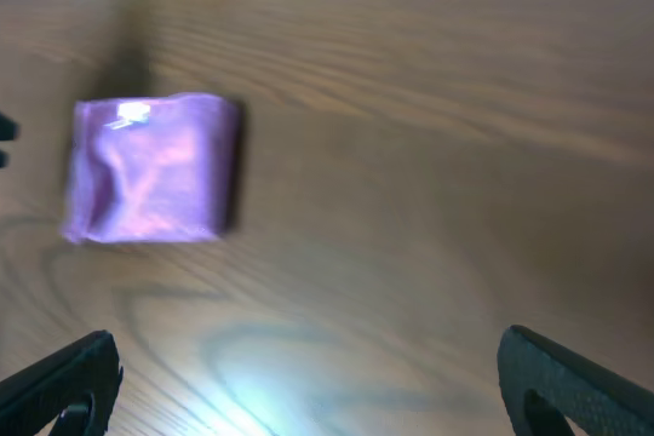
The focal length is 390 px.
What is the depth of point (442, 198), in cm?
29.1
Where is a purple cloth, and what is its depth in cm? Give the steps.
Location: (151, 143)
Endpoints: (72, 168), (230, 168)
Apparent size = 230 - 72 = 158 px
Real size ≈ 14.5 cm
Depth = focal length * real size / apparent size = 390 * 14.5 / 158 = 35.8 cm
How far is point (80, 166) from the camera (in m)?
0.348
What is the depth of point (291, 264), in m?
0.309
